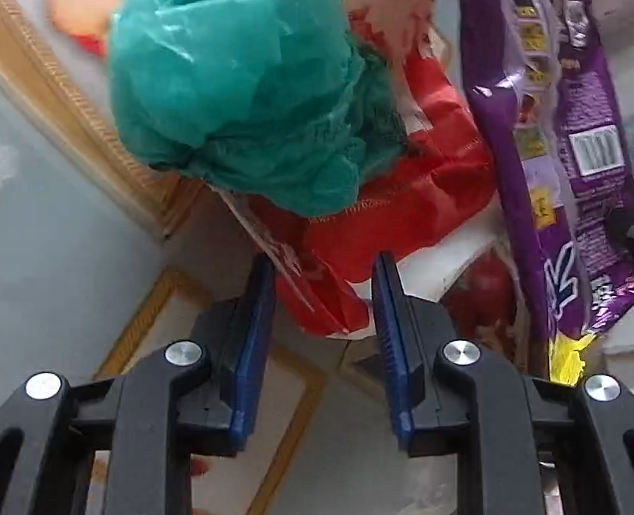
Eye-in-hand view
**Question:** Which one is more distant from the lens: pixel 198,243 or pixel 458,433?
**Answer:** pixel 198,243

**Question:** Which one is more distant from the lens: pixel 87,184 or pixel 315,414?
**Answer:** pixel 315,414

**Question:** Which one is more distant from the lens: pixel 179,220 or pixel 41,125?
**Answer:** pixel 179,220

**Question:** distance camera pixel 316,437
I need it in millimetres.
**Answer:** 153 millimetres

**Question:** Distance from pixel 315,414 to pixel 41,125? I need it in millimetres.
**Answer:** 125 millimetres

